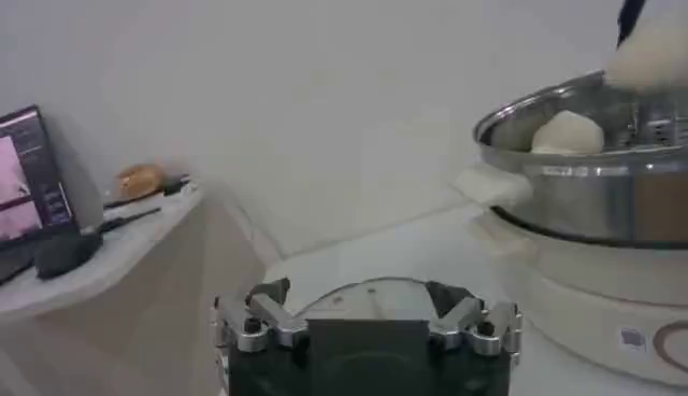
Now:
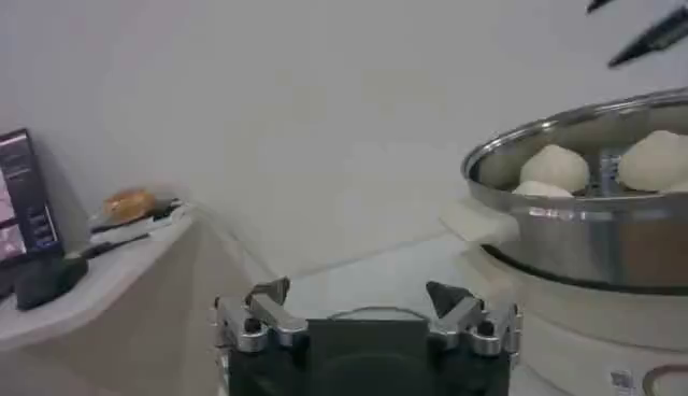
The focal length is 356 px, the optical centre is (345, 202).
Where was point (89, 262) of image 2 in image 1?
[104, 236]
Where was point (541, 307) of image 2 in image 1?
[552, 269]
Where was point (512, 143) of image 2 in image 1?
[525, 110]
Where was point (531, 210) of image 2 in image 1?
[545, 169]
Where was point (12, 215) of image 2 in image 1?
[27, 192]
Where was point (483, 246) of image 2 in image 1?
[495, 210]
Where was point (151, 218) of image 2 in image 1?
[161, 194]
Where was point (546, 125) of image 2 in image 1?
[560, 91]
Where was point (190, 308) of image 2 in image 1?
[202, 282]
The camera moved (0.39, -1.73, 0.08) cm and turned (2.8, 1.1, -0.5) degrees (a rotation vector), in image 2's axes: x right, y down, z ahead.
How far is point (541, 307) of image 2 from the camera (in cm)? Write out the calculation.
In image 1: (552, 269)
Lens distortion: small
Without the rotation = (552, 269) rotated by (-2.8, -1.1, 0.5) degrees = (544, 288)
Shift in y = 288 - 307 = -19 px
Pixels from centre = 288 - 202 = 86 px
Depth = (focal length · move down - pixels from centre · move ahead) / shift = (356 · (-1.73) - 86 · 0.08) / (-19) = (-615.88 - 6.88) / (-19) = -622.76 / (-19) = 32.8 cm
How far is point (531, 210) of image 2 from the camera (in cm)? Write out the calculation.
In image 1: (545, 169)
Lens distortion: small
Without the rotation = (545, 169) rotated by (-2.8, -1.1, 0.5) degrees = (536, 188)
Shift in y = 188 - 210 = -22 px
Pixels from centre = 188 - 202 = -14 px
Depth = (focal length · move down - pixels from centre · move ahead) / shift = (356 · (-1.73) - (-14) · 0.08) / (-22) = (-615.88 - (-1.12)) / (-22) = -614.76 / (-22) = 27.9 cm
